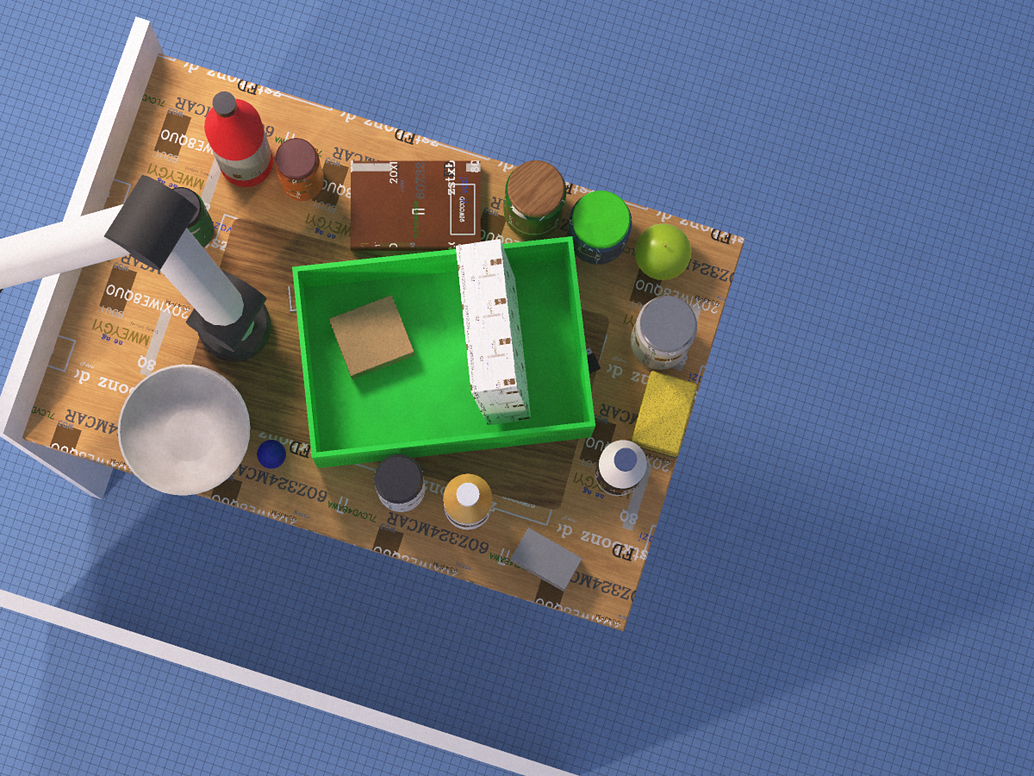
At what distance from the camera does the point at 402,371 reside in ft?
10.568

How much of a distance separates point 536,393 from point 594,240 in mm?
233

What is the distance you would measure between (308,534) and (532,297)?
86.3 cm

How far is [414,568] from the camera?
391.8cm

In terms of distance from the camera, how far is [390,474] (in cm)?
307.9

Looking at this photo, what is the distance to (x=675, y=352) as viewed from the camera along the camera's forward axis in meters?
3.108

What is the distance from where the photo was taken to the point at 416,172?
3245 mm

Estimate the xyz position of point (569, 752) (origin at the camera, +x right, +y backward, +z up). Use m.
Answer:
(0.087, -3.878, -0.609)

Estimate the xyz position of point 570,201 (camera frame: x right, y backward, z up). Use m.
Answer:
(0.076, -3.267, 0.263)

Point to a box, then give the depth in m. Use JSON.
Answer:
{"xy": [371, 337], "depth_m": 3.194}

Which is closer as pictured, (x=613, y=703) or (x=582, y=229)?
(x=582, y=229)

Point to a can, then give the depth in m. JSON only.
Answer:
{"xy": [400, 483], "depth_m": 3.078}

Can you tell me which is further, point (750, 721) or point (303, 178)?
point (750, 721)

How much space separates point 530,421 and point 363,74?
41.76 inches

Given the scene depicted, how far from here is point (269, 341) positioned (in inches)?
127.03

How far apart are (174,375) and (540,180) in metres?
0.568

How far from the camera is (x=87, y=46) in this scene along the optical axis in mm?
4043

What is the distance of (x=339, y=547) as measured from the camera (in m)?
3.921
